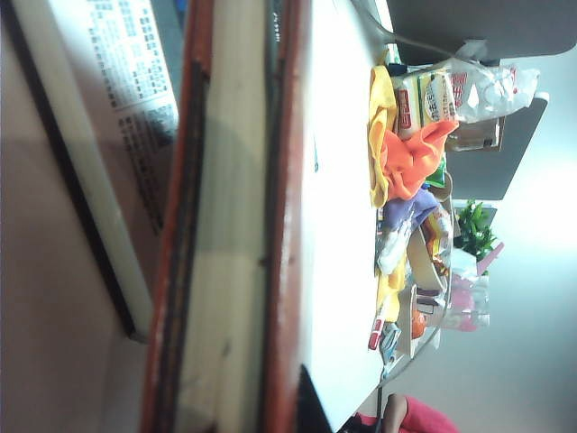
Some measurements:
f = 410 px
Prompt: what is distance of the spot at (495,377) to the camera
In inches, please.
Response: 119.2in

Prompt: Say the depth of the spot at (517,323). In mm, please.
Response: 2964mm

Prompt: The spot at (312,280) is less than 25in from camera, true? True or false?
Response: true

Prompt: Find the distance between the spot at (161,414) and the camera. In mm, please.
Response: 74mm

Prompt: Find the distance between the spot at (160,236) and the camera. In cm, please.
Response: 18.8cm

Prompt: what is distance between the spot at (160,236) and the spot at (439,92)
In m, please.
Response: 0.688m

